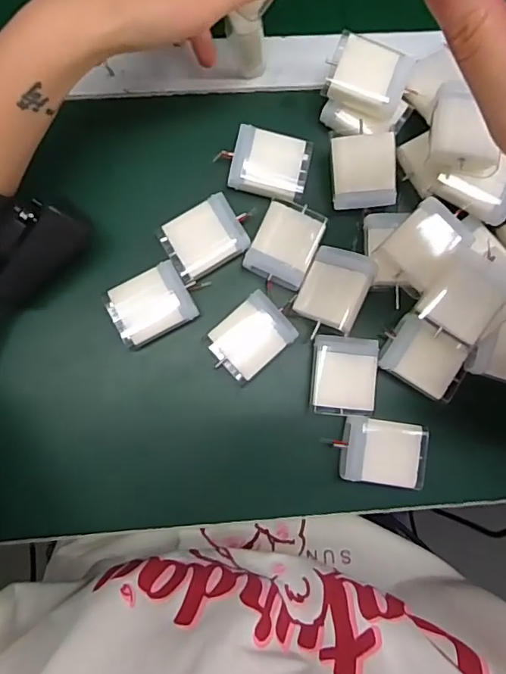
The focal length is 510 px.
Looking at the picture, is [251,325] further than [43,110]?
Yes

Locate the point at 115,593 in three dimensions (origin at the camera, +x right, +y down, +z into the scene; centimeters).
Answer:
(-7.1, 13.2, 26.2)

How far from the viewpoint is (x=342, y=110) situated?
34.5 cm

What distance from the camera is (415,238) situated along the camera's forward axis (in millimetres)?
322

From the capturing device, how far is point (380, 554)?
40.7 centimetres

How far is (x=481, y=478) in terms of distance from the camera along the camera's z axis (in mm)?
362

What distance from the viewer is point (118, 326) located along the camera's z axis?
0.329 meters

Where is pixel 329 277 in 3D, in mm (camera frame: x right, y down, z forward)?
(50, -39, 330)

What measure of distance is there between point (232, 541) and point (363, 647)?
0.178 m

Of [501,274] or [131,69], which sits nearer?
[501,274]

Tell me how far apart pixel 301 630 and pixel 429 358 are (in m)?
0.178

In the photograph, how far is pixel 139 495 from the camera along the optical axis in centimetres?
33.9

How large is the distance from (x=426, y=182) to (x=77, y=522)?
0.327 metres

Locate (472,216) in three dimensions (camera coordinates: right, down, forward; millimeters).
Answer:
(148, -81, 344)

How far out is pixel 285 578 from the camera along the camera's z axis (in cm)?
31.2

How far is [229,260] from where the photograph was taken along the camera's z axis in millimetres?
340

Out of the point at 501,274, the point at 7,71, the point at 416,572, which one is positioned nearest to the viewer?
the point at 7,71

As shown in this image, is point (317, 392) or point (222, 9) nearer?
point (222, 9)

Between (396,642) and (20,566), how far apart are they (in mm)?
400

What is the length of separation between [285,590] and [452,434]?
157 mm

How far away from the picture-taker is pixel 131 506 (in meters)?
0.339

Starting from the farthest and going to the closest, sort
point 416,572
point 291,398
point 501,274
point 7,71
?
point 416,572
point 291,398
point 501,274
point 7,71

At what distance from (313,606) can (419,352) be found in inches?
6.55
